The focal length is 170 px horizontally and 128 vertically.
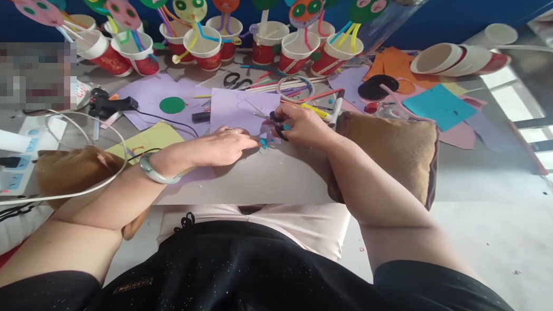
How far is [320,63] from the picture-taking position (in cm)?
41.7

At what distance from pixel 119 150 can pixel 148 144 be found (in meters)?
0.057

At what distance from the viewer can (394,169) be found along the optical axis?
0.363 metres

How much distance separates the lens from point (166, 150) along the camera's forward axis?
0.196 metres

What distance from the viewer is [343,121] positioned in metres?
0.397

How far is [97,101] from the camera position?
0.250 m

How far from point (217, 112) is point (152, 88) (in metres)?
0.176

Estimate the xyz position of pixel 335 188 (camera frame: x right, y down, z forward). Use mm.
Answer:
(100, 80, 353)

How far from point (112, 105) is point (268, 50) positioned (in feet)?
1.184

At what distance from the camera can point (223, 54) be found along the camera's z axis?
1.159 ft

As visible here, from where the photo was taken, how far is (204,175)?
0.954 feet

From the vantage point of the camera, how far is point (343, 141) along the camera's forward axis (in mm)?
300

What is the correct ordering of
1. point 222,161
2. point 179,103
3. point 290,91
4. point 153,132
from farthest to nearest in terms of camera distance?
1. point 290,91
2. point 179,103
3. point 153,132
4. point 222,161

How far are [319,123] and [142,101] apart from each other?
35.8 centimetres

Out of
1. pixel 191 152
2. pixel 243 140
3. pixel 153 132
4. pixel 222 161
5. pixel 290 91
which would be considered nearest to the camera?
pixel 191 152

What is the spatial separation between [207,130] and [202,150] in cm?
13.2

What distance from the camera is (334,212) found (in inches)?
21.31

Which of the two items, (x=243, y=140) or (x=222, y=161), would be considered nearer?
(x=222, y=161)

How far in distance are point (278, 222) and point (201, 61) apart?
535 millimetres

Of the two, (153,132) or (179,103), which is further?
(179,103)

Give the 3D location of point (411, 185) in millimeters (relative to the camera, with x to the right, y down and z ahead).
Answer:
(221, 68, 371)

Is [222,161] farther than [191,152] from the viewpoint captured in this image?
Yes

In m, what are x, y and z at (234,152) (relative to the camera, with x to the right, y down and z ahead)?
(-0.062, -0.006, 0.240)
